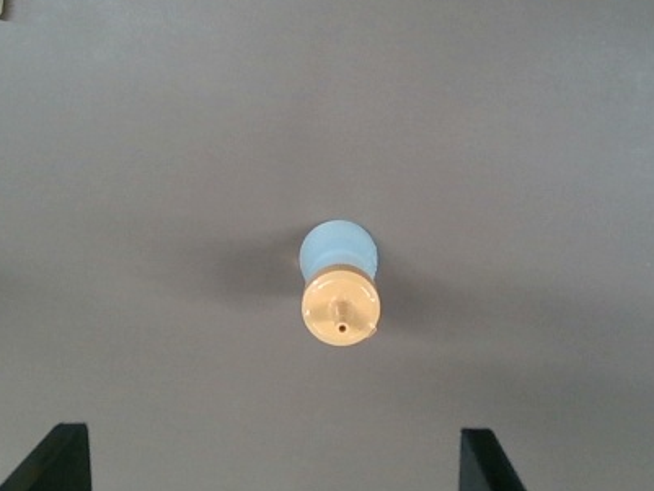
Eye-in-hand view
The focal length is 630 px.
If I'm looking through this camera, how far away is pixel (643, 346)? 60.1 centimeters
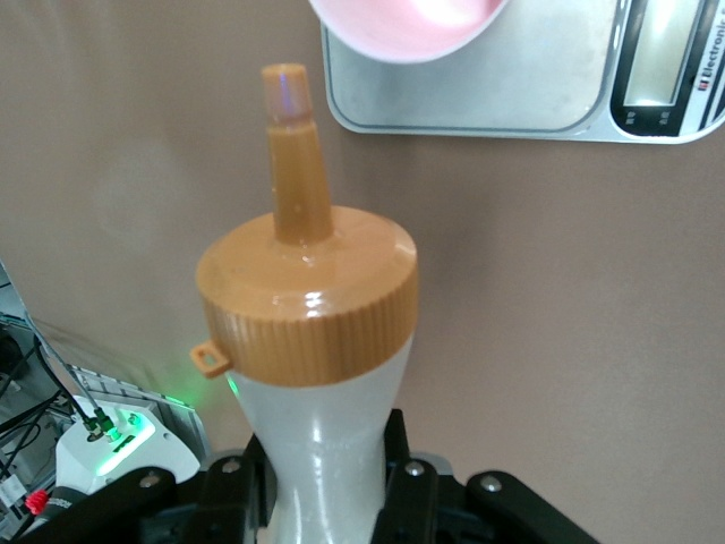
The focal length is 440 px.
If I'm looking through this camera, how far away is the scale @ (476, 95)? 22.3 centimeters
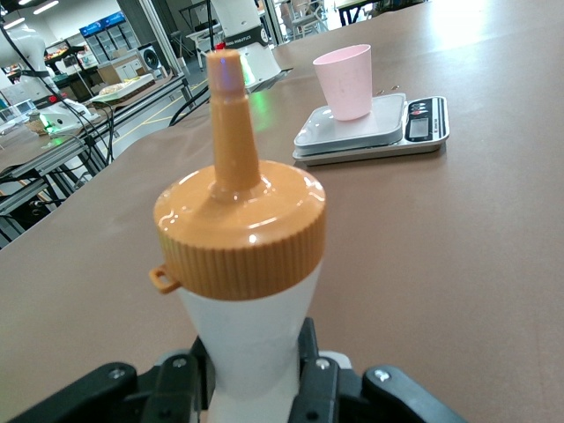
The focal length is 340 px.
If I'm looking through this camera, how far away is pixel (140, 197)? 58.0 centimeters
